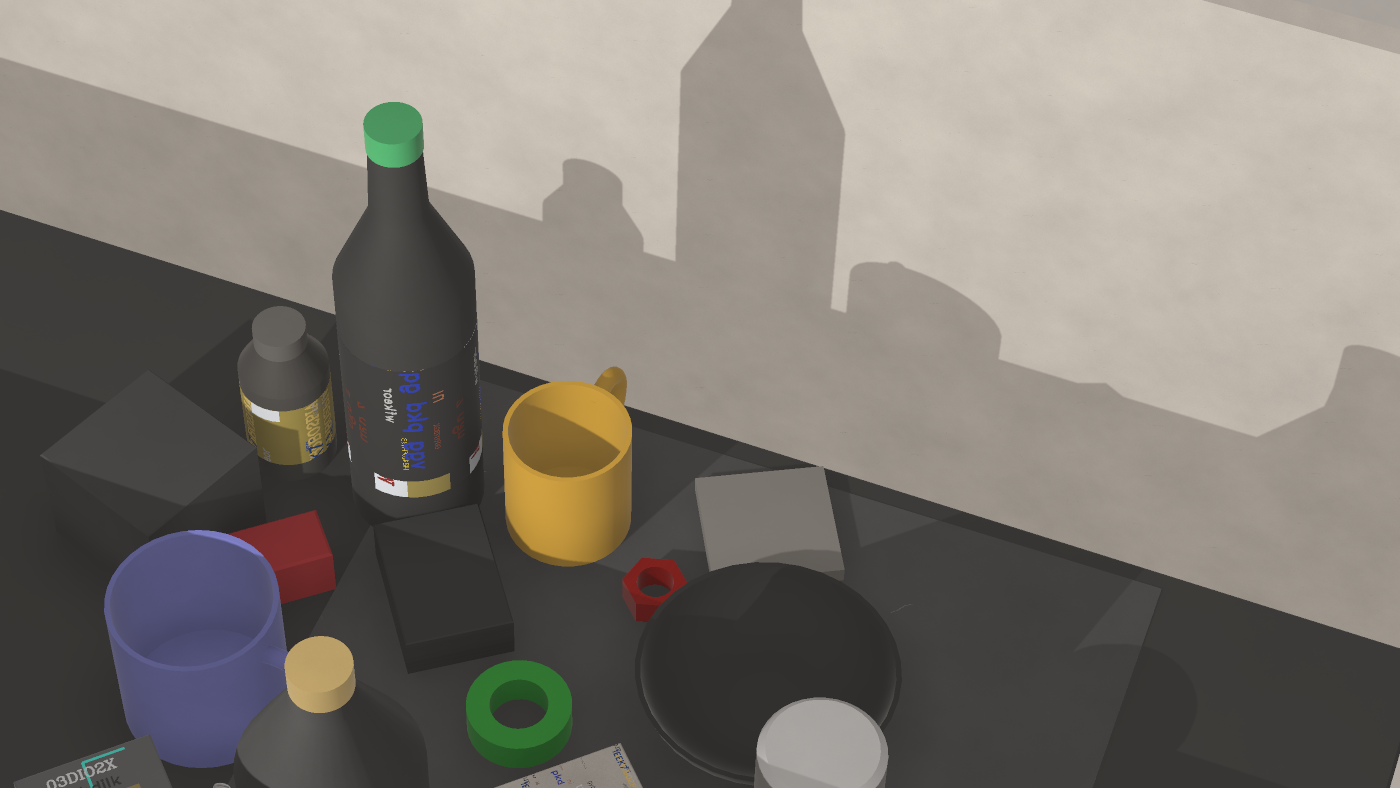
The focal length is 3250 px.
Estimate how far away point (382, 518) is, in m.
1.842
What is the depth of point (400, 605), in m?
1.785
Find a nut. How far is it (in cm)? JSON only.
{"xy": [648, 577], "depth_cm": 182.8}
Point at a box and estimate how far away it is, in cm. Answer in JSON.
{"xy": [150, 474], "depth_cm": 178.6}
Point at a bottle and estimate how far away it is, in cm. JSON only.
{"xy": [407, 338], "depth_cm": 171.3}
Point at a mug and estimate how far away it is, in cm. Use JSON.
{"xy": [569, 447], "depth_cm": 186.8}
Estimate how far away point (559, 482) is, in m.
1.781
